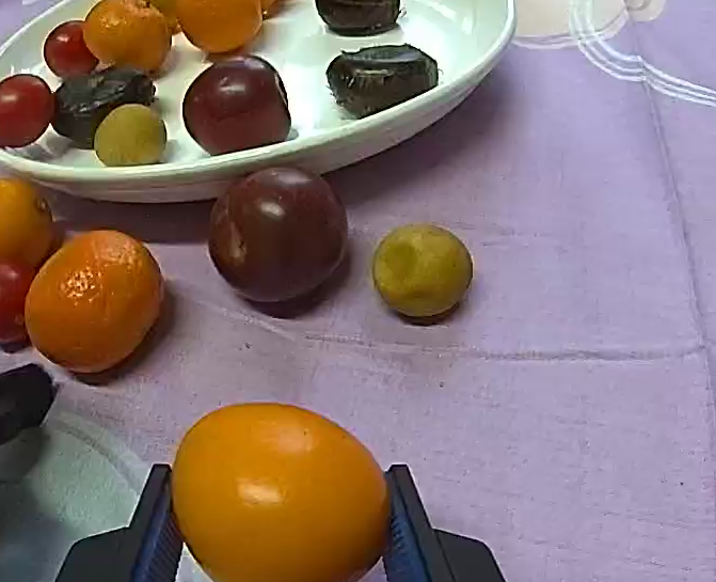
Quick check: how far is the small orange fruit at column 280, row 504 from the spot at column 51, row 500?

about 9.9 cm

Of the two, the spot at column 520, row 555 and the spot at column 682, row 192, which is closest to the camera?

the spot at column 520, row 555

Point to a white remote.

I can't find the white remote in this picture.

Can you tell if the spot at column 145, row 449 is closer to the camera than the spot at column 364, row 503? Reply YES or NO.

NO

